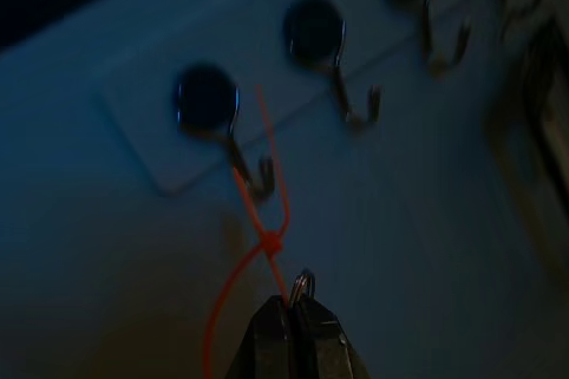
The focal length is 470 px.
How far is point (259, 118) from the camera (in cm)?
14.5
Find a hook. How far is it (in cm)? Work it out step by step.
Position in the image: (314, 24)
Opposite edges: (298, 1), (364, 127)
Size in pixels = sqrt((364 - 298)^2 + (127 - 1)^2) = 142 px
Physical size ≈ 4.5 cm
Depth = focal length * physical size / size in pixels = 470 * 4.5 / 142 = 14.9 cm
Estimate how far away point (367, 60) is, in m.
0.157
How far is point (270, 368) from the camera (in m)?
0.081
